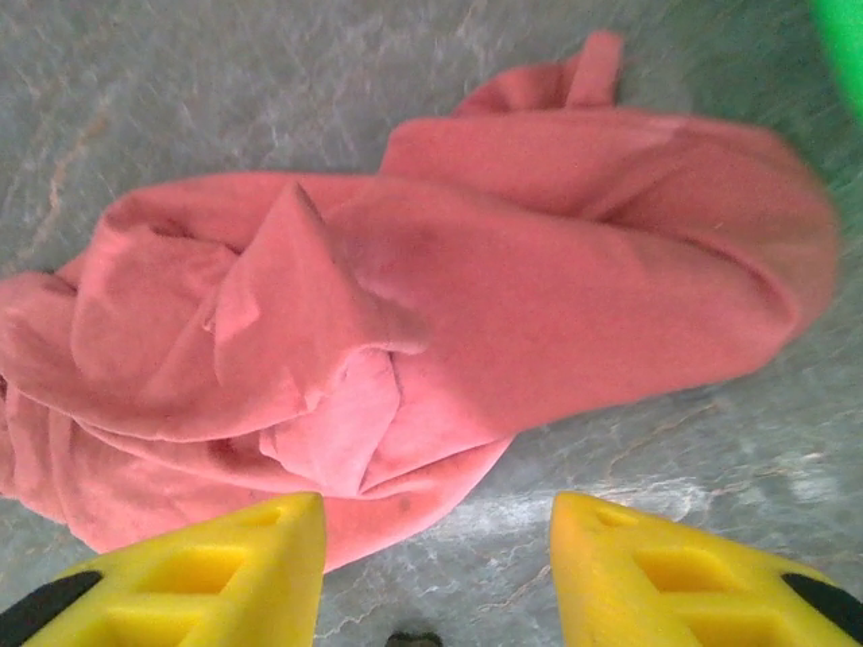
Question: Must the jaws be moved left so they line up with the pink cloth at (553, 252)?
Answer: No.

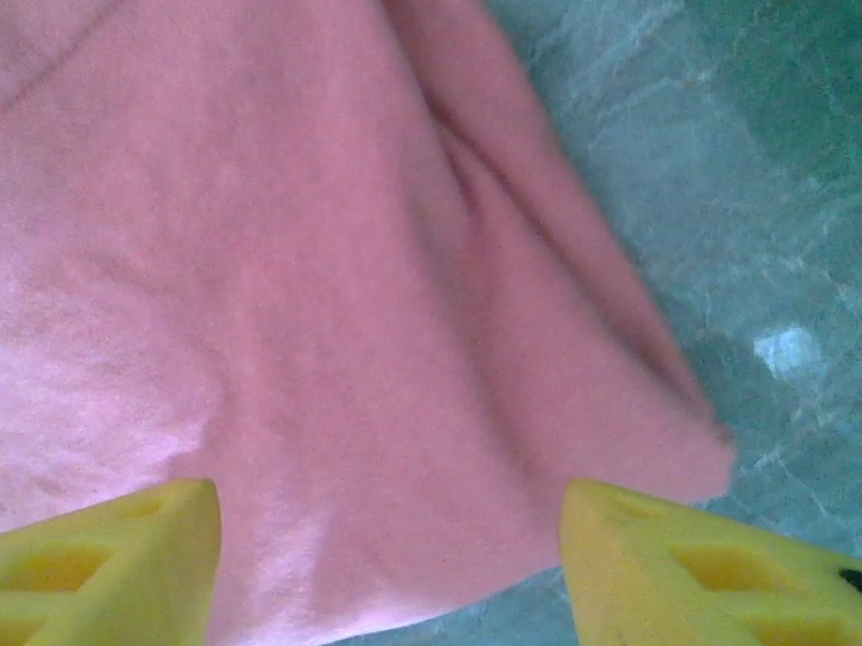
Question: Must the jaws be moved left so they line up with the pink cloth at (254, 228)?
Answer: Yes.

